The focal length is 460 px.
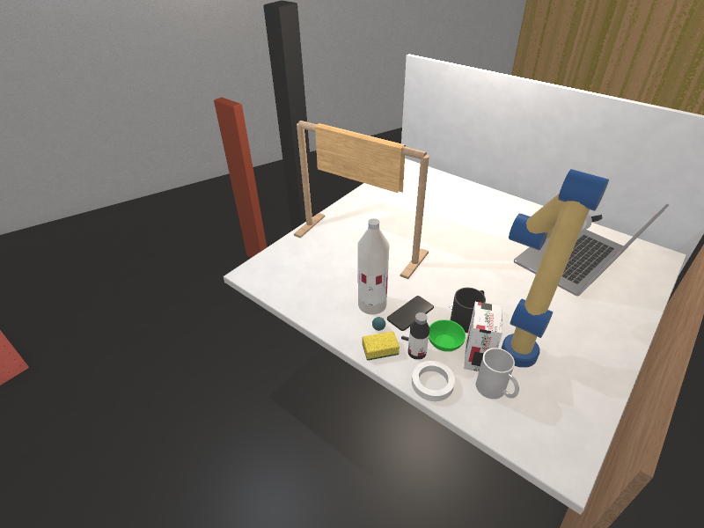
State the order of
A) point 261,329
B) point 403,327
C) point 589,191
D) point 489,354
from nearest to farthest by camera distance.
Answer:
point 589,191, point 489,354, point 403,327, point 261,329

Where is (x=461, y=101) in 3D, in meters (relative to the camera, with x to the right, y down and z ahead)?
(0.433, -0.642, 1.805)

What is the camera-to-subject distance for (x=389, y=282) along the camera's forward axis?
1.485 metres

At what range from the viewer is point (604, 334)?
1.305 meters

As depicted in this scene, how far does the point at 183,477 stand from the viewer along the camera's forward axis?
163.7cm

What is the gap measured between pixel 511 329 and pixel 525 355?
12.8 centimetres

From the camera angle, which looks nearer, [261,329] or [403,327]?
[403,327]

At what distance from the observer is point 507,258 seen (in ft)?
5.152

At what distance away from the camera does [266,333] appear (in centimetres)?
214.4

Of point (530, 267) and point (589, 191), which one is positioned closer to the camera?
point (589, 191)

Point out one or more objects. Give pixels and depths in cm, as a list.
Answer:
- mug (495,380): 110.3 cm
- bottle (419,337): 118.9 cm
- box (482,333): 112.1 cm

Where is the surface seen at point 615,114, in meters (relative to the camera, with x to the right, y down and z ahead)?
(0.857, -0.485, 1.485)

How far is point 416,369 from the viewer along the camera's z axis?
3.924ft

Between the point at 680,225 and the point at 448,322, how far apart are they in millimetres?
908

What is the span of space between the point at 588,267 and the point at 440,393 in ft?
2.419

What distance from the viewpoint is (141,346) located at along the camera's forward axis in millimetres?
2100

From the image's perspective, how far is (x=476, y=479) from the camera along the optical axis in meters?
1.615

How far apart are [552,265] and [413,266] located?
1.731 ft
